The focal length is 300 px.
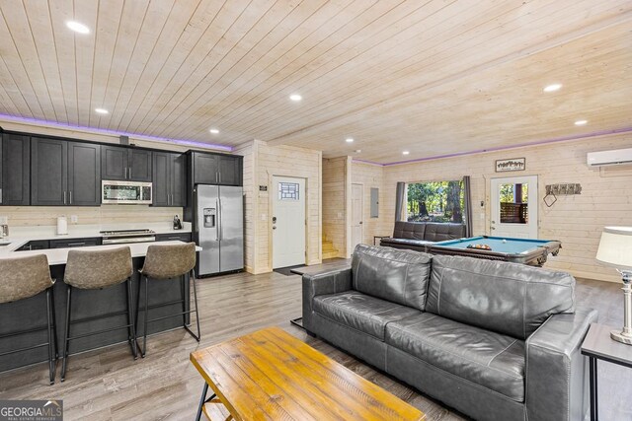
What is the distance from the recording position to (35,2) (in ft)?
6.47

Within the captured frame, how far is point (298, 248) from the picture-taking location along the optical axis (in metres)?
6.67

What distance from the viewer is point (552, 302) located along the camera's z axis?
196 cm

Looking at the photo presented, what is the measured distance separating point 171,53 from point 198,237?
11.6 feet

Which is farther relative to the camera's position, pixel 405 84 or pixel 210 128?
pixel 210 128

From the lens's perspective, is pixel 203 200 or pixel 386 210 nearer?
pixel 203 200

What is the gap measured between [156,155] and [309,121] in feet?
9.76

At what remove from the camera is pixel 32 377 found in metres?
2.34

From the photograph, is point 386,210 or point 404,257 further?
point 386,210

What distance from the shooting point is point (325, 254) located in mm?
7688

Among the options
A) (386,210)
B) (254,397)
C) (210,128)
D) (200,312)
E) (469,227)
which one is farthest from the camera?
(386,210)

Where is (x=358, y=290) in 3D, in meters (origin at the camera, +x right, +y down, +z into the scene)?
(0.45, 0.85, 3.16)

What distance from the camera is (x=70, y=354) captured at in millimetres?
2670

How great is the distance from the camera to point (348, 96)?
3.62 m

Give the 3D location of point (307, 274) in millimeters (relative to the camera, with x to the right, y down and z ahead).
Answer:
(-87, 663, 3082)

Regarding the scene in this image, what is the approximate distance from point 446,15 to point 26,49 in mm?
3403

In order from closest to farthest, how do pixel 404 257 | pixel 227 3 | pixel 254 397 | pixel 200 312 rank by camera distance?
pixel 254 397, pixel 227 3, pixel 404 257, pixel 200 312

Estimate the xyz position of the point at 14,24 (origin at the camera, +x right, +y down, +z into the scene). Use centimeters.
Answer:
(-221, -137, 219)

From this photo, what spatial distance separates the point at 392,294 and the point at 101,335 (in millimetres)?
2770

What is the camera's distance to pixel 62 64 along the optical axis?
9.16 feet

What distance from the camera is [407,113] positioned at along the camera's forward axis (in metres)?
4.24

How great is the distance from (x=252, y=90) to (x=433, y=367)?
3188 mm

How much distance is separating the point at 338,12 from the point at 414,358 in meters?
2.47
